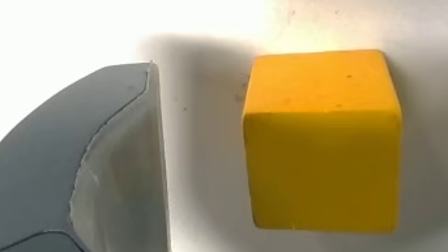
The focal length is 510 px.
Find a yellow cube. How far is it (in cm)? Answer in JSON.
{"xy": [323, 139], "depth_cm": 13.2}
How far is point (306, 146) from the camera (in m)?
0.134
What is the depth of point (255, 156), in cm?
13.9
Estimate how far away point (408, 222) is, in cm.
18.6
